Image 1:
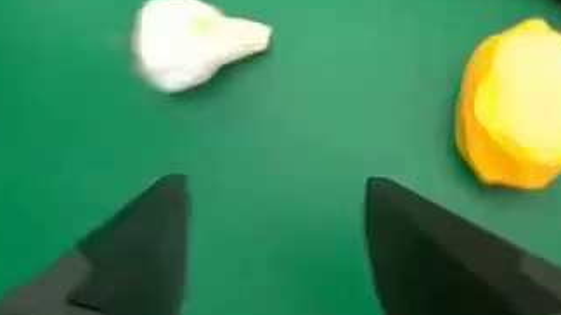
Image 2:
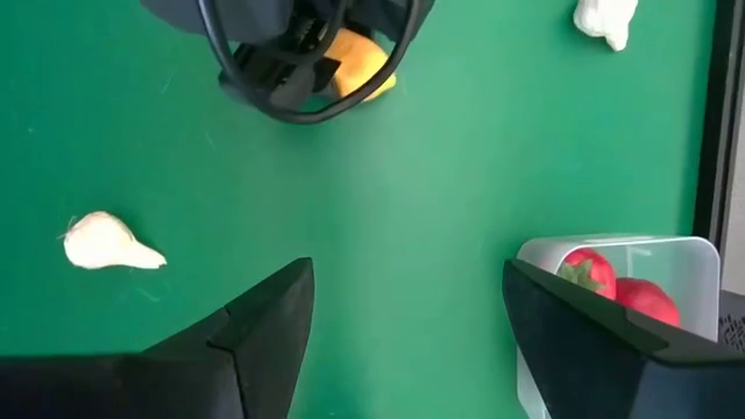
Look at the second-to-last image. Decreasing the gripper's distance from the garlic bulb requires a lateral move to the left.
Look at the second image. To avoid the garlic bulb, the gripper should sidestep right.
